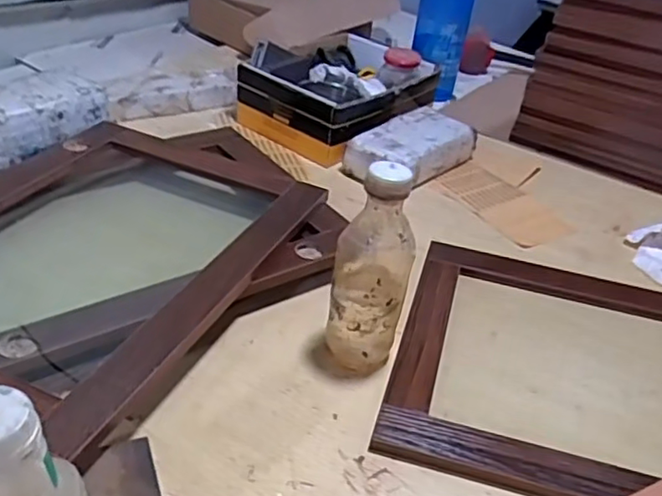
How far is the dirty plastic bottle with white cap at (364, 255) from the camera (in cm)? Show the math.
Endpoints: (398, 163), (346, 373)
True size ≈ 20.8 cm
Size in pixels = sqrt((398 - 346)^2 + (373 - 163)^2) = 216 px
Focal length ≈ 610 px
Distance = focal length * true size / size in pixels = 610 * 20.8 / 216 = 58.7 cm
